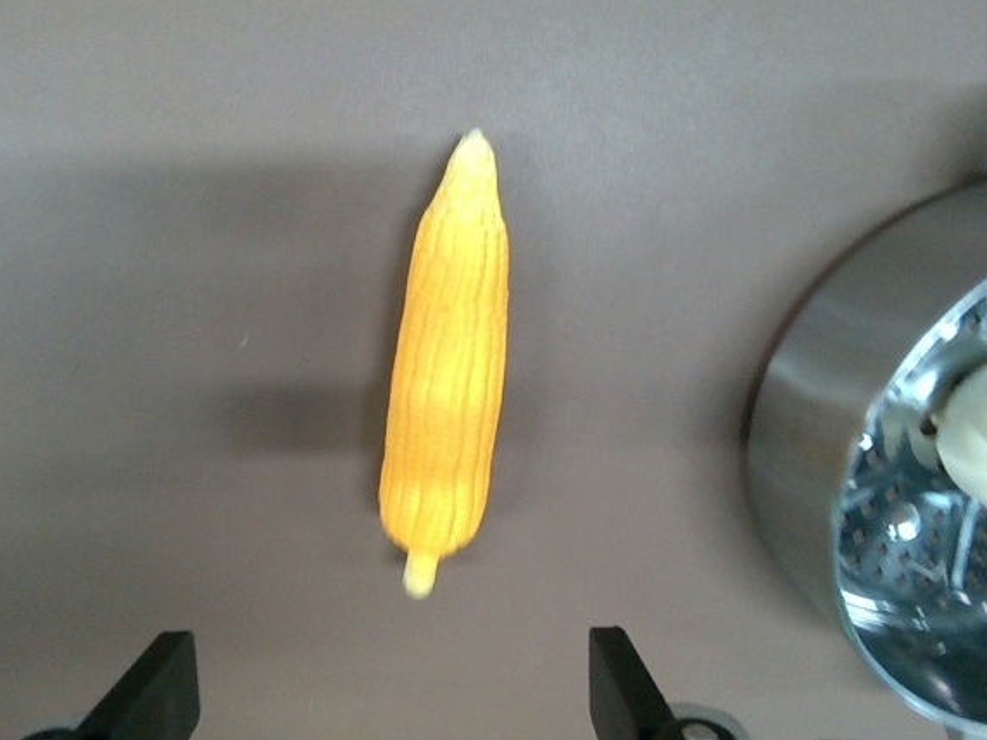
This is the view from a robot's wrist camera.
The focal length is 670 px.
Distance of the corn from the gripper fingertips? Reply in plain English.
13.8 cm in a straight line.
